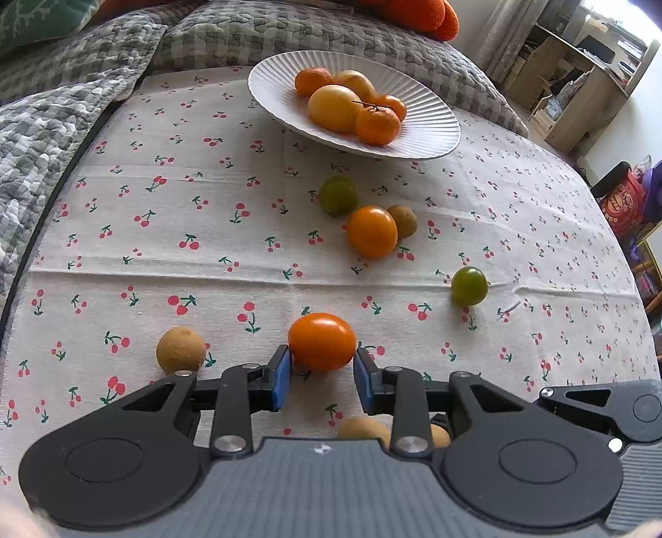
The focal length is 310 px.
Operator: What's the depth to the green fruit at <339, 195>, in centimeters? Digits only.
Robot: 20.8
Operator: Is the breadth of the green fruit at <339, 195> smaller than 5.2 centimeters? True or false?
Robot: True
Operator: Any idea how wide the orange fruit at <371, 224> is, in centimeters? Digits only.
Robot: 3.4
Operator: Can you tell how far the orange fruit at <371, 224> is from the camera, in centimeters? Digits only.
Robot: 19.2
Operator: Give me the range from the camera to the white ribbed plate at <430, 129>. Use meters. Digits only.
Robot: 0.265
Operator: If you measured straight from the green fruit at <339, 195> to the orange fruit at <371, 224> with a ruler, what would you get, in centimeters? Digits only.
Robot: 3.5
